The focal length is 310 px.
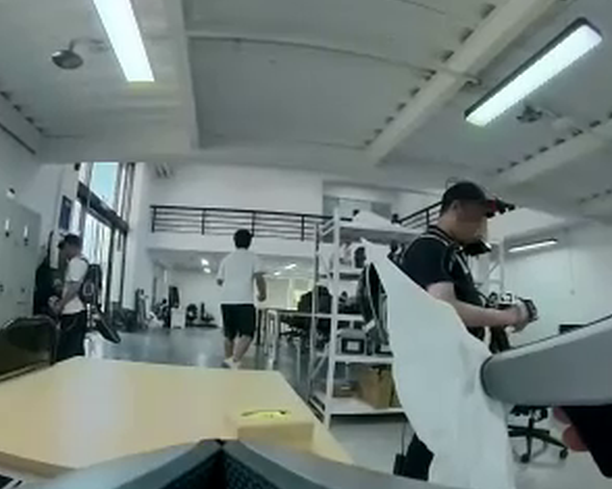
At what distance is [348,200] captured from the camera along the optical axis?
17.962ft

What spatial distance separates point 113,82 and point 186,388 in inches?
95.58

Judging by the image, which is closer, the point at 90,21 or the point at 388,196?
the point at 90,21

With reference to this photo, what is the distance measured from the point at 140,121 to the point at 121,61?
1.247 metres

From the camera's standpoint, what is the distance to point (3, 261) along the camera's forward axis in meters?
1.685

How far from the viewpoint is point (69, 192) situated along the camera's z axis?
3.408m

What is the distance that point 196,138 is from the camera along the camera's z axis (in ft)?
9.336

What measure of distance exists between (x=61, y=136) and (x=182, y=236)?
2262 mm

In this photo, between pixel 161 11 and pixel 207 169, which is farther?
pixel 207 169

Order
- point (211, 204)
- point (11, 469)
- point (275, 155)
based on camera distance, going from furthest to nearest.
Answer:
point (211, 204), point (275, 155), point (11, 469)

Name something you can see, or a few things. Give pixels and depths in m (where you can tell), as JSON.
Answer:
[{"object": "tissue", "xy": [444, 377]}, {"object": "box", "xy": [267, 421], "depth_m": 0.510}]

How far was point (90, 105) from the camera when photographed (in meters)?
2.312

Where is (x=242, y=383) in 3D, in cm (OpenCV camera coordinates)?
(-21.9, 51.6, 107.4)

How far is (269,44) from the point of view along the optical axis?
200.8cm

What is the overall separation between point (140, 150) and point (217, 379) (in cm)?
265.9

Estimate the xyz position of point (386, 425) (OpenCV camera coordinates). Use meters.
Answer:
(0.771, 1.548, 2.546)

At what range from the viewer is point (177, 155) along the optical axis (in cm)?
296.6

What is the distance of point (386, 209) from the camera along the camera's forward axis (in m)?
5.664
